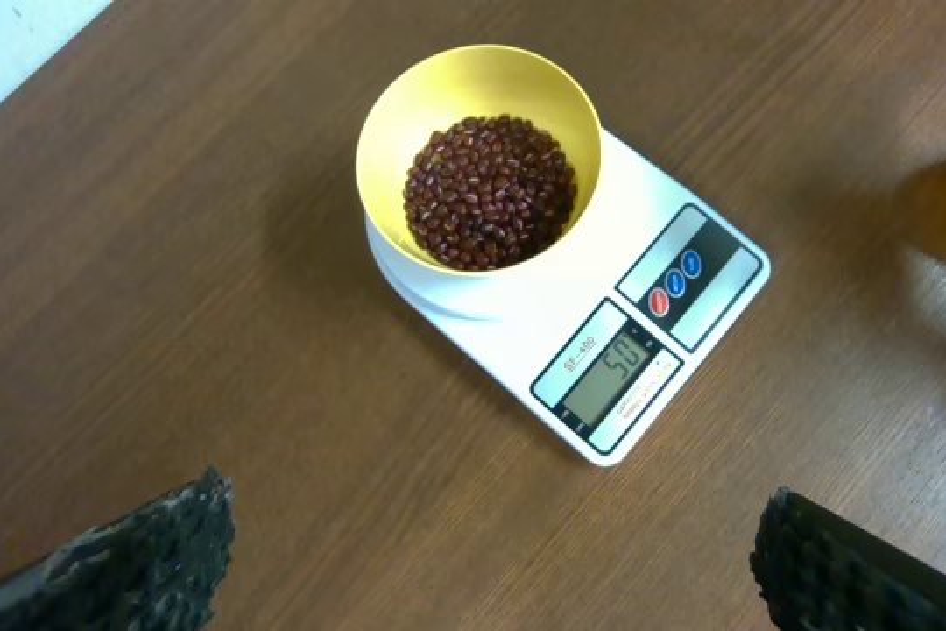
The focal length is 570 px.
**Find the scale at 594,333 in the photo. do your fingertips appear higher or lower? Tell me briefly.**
The fingertips are lower in the photo.

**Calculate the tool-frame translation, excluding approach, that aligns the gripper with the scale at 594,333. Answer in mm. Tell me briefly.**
The gripper should go 50 millimetres right and 73 millimetres down.

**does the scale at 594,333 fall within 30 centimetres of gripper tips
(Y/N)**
Y

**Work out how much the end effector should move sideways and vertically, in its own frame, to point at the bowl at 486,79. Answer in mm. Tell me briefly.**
Move the gripper 9 millimetres left and 53 millimetres up.

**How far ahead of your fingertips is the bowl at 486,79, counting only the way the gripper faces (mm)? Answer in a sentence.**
The axial distance from the jaws to the bowl at 486,79 is 252 millimetres.

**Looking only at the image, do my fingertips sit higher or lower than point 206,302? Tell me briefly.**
The fingertips are lower in the image.

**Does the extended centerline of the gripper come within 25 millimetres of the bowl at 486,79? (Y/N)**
N

